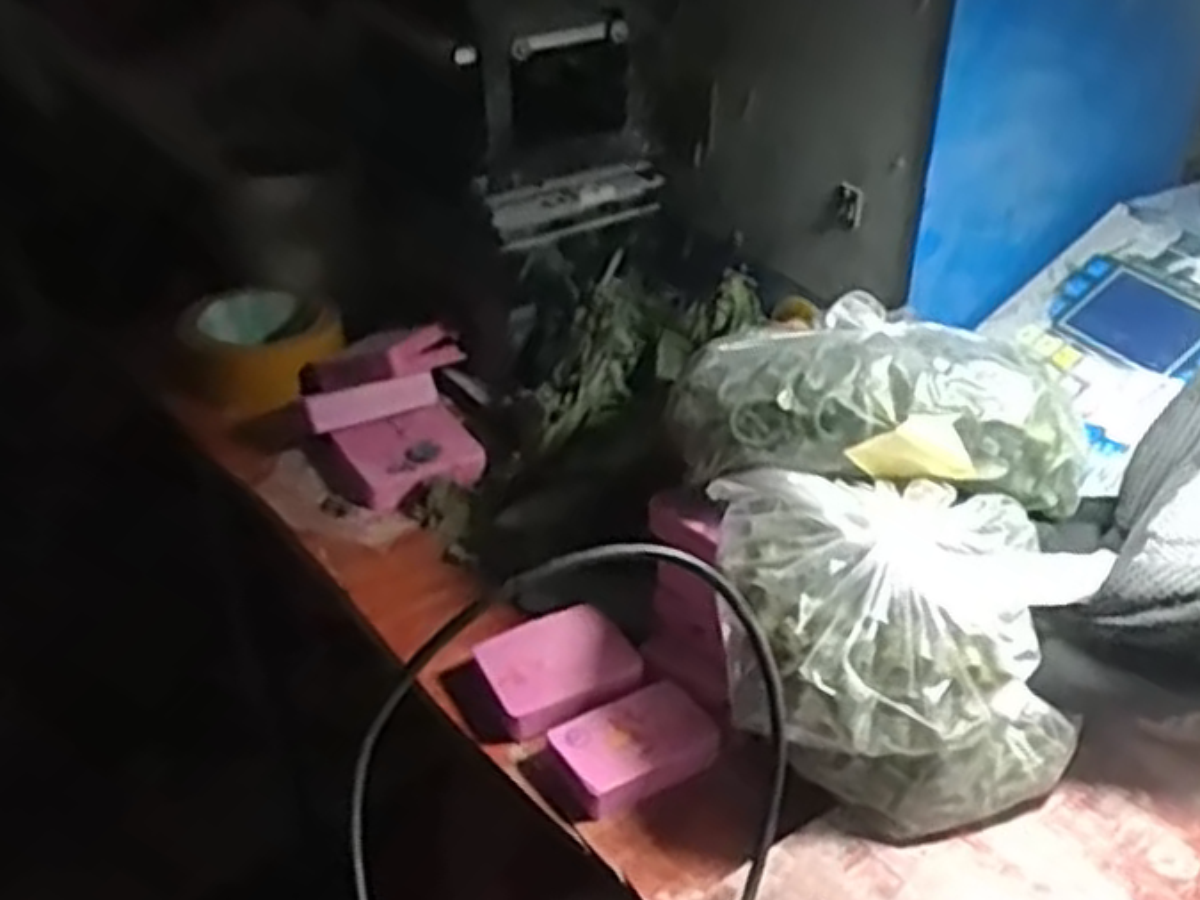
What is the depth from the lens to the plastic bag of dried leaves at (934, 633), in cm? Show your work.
Opposite edges: (717, 562), (1112, 562)
True size across the line of sight ≈ 17.1 cm
Size in pixels = 1112 − 717 = 395 px
Focal length ≈ 1200 px
Distance = focal length × true size ÷ size in pixels = 1200 × 17.1 ÷ 395 = 51.9 cm
